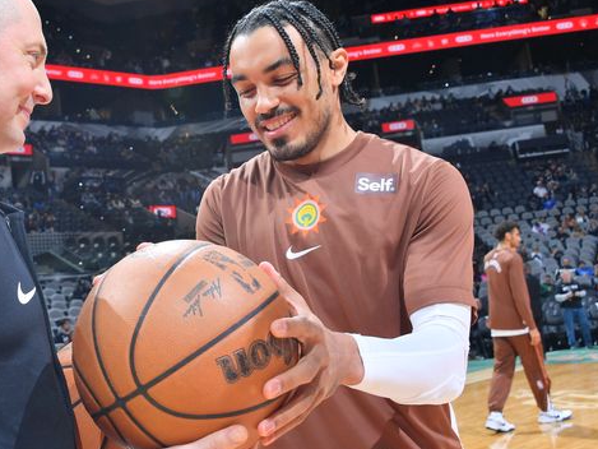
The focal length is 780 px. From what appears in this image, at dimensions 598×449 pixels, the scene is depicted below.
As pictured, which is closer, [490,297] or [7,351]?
[7,351]

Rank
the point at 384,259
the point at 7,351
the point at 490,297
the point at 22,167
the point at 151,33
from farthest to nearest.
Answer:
the point at 151,33 > the point at 22,167 > the point at 490,297 > the point at 384,259 > the point at 7,351

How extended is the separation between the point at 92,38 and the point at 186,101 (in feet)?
12.4

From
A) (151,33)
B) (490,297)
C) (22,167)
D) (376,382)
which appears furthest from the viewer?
(151,33)

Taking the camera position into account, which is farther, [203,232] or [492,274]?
[492,274]

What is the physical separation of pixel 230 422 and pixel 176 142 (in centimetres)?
2447

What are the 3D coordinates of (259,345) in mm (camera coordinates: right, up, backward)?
(-67, -203, -1323)

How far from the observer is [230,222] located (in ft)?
6.70

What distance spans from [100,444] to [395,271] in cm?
77

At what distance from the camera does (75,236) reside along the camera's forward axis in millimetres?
19649

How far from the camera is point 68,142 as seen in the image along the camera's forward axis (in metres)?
23.0

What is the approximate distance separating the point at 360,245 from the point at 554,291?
44.6ft

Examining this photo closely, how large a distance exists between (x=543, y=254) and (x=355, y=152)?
1660cm

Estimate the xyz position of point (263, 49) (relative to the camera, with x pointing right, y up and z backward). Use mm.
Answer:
(-90, 436, -1954)

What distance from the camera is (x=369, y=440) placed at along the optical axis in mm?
1805

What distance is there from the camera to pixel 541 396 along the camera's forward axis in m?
7.49

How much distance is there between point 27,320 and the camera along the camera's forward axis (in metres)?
1.16

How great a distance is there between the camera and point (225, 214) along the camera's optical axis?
81.0 inches

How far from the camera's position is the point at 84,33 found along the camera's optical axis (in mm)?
25597

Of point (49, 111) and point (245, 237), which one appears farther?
point (49, 111)

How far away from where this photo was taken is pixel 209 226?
208 cm

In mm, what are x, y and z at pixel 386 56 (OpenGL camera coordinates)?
(2825, 5449, -25969)

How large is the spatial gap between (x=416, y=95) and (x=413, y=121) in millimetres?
1788
